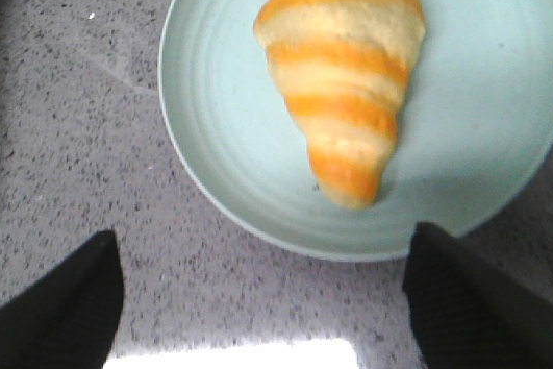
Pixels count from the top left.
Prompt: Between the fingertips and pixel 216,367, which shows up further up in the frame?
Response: the fingertips

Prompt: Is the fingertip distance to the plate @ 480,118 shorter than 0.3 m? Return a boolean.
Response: true

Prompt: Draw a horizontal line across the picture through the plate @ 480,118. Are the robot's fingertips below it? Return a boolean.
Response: true

